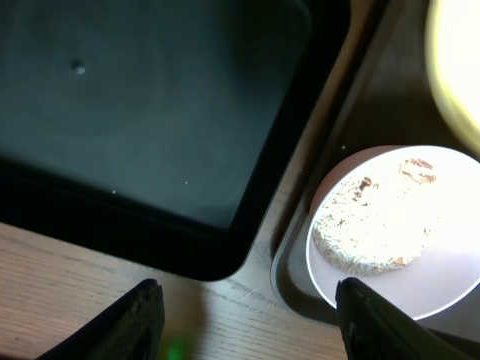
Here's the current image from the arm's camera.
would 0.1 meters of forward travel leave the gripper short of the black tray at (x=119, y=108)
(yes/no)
yes
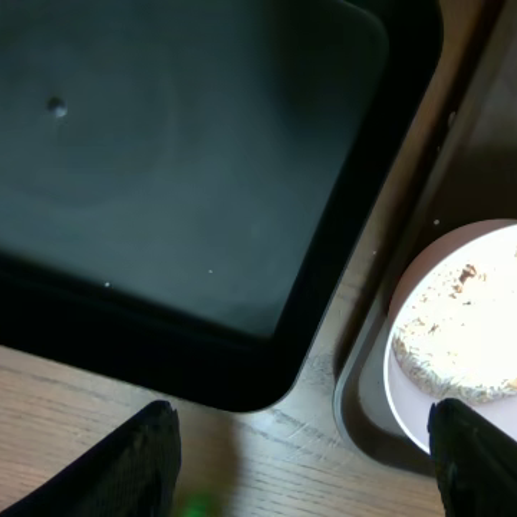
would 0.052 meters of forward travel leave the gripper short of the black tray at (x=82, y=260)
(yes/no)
yes
